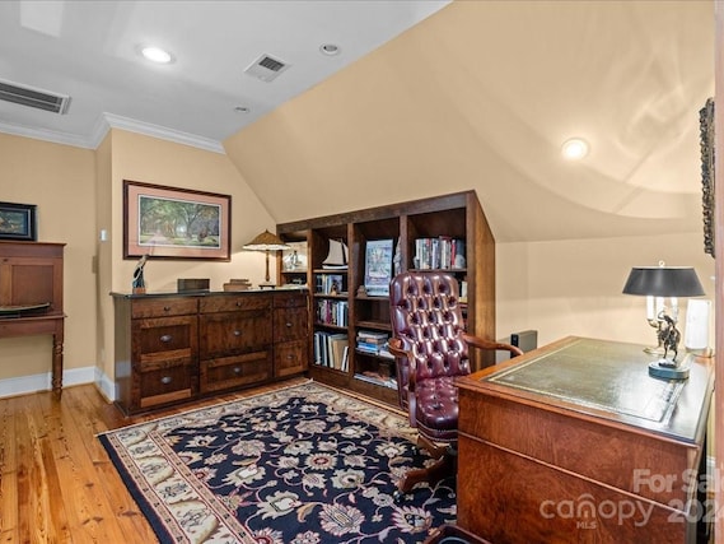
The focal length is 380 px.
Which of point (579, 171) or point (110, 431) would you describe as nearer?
point (579, 171)

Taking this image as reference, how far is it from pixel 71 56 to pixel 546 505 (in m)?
3.40

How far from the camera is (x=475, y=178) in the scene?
267 cm

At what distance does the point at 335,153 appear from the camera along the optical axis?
3174 mm

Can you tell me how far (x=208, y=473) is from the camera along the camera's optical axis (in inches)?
84.7

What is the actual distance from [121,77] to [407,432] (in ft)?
10.3

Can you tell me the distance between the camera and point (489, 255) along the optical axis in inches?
115

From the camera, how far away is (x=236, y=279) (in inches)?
157

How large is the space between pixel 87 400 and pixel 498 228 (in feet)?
12.3

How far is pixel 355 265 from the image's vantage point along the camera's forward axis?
3617 millimetres

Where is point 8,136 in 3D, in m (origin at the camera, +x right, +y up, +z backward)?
(-3.19, 1.22, -3.43)

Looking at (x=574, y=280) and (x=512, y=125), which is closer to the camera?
(x=512, y=125)

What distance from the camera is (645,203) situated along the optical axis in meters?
2.16

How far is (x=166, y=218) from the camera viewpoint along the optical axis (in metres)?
3.59

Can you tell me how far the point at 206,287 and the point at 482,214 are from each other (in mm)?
2505

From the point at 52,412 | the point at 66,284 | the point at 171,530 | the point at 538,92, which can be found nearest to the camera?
the point at 171,530

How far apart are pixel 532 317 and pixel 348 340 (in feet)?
5.59

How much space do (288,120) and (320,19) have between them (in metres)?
1.23

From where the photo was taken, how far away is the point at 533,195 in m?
2.49

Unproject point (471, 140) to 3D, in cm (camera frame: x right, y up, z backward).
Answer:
(69, 83, -244)

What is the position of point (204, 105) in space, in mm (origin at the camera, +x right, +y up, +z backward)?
(-1261, 1330, -3054)

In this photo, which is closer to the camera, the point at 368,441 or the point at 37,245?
the point at 368,441

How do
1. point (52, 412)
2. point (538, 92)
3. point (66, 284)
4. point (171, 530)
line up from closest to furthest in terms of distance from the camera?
point (171, 530), point (538, 92), point (52, 412), point (66, 284)
